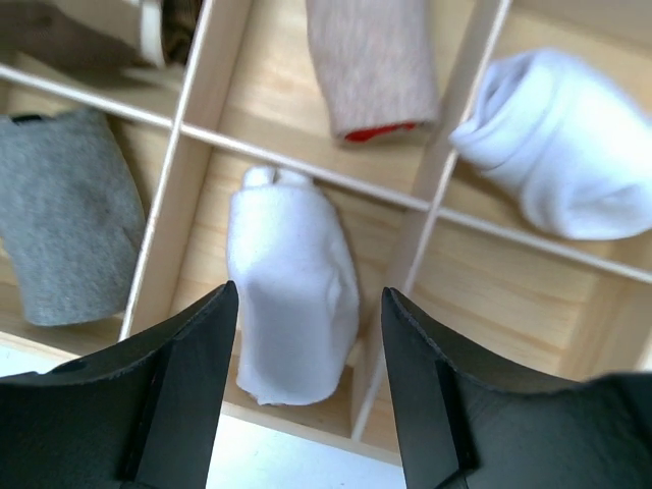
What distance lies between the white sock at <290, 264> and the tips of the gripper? Close to 2.3 cm.
